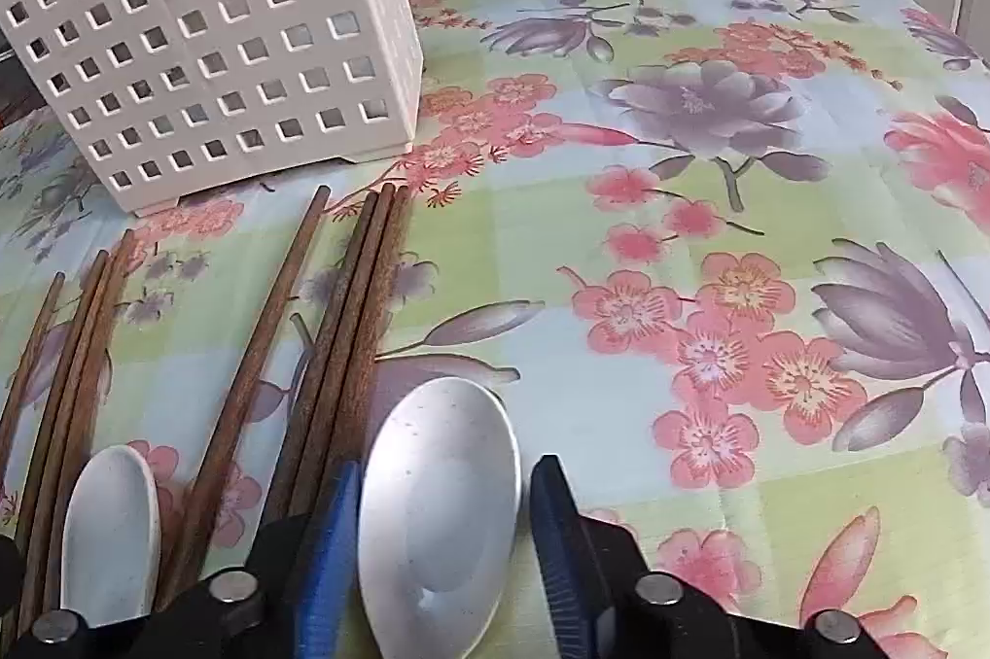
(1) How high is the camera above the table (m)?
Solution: about 0.127m
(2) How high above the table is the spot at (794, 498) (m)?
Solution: about 0.000m
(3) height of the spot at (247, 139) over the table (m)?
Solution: about 0.024m
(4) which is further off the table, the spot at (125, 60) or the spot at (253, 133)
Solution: the spot at (125, 60)
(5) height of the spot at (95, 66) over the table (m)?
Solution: about 0.077m
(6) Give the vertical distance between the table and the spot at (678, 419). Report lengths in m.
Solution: about 0.000m
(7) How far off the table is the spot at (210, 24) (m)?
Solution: about 0.076m
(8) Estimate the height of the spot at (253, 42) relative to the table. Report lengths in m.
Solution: about 0.063m
